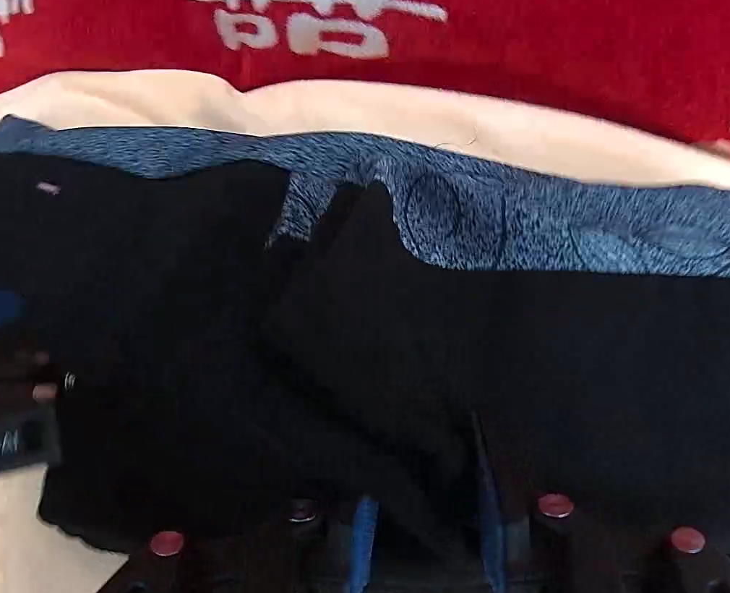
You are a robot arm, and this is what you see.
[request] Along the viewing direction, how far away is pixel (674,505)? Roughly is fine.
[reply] Maybe 0.10 meters.
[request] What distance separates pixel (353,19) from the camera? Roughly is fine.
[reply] Approximately 0.23 meters.
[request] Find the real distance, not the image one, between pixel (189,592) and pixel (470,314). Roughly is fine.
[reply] Somewhere around 0.12 meters.
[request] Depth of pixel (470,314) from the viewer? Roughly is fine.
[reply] It's 0.15 meters away.
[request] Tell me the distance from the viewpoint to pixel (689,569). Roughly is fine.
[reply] Depth: 0.05 meters.
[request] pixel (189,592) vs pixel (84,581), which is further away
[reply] Pixel (84,581) is further away.
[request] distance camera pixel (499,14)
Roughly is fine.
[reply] It's roughly 0.20 meters from the lens.
